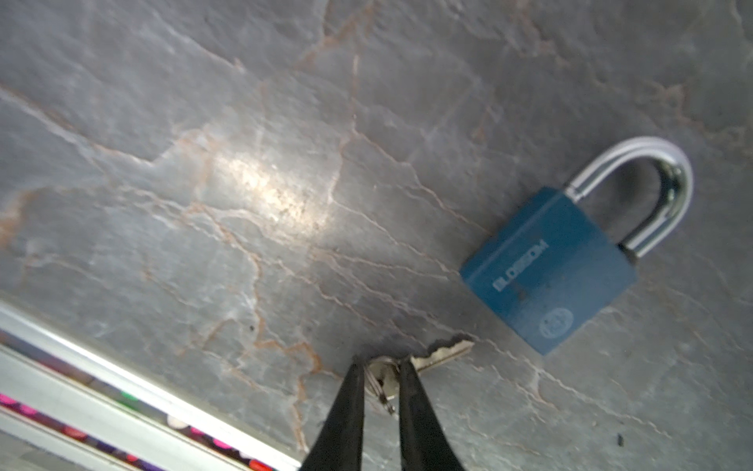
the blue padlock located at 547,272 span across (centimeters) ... 3.5
